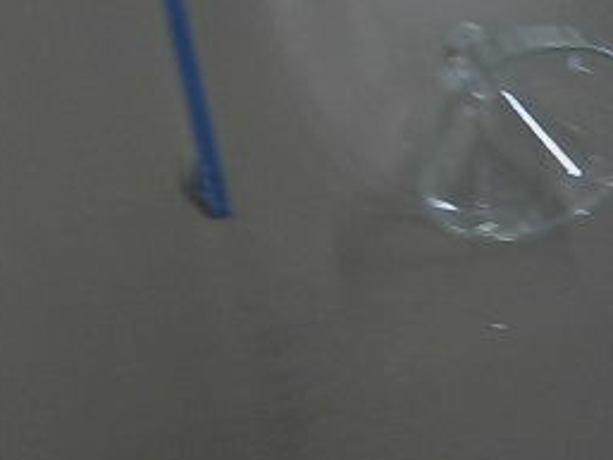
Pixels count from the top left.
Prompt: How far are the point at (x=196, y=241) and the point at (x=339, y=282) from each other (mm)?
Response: Roughly 70 millimeters.

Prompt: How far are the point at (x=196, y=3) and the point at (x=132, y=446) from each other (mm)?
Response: Roughly 219 millimeters.

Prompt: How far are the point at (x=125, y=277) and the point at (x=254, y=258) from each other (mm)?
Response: Roughly 60 millimeters.

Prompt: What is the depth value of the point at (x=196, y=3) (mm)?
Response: Its depth is about 553 millimeters.

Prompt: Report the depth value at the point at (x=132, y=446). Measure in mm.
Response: I'd estimate 484 millimeters.

